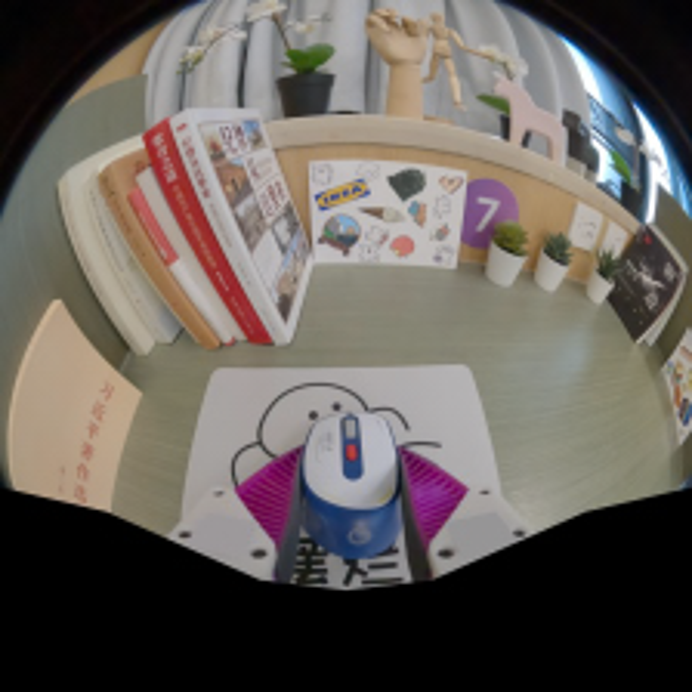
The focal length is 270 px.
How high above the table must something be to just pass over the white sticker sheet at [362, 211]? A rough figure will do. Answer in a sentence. Its top is 139 mm up.
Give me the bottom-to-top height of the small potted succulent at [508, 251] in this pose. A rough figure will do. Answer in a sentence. It stands 88 mm high.
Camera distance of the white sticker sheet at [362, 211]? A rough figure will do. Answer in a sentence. The depth is 327 mm.
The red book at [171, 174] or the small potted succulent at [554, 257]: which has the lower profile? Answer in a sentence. It's the small potted succulent.
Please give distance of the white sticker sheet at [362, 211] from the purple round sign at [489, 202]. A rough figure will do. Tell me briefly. Somewhere around 186 mm.
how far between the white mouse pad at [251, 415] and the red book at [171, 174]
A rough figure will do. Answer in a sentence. They're about 212 mm apart.
